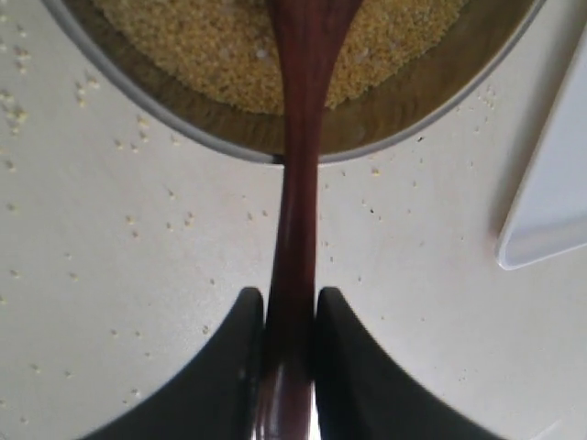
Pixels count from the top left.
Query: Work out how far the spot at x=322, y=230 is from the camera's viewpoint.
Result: Around 22.4 cm
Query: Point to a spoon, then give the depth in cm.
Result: x=298, y=184, 10.3 cm
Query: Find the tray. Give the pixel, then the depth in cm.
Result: x=551, y=184, 30.3 cm
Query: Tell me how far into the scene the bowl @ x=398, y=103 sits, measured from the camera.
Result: Around 13.0 cm
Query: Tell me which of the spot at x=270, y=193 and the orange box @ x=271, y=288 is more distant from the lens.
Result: Not in view
